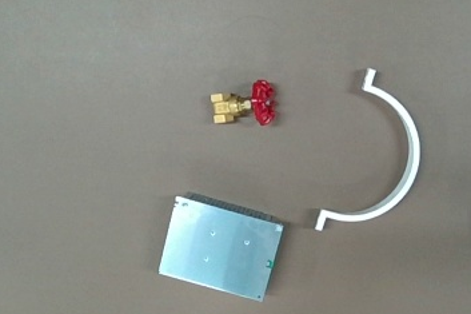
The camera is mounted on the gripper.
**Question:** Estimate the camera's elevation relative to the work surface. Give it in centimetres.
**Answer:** 62.4 cm

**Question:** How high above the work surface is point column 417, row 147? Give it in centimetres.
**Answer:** 2.3 cm

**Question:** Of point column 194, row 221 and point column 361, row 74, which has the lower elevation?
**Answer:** Point column 361, row 74

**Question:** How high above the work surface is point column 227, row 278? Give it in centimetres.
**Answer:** 3.8 cm

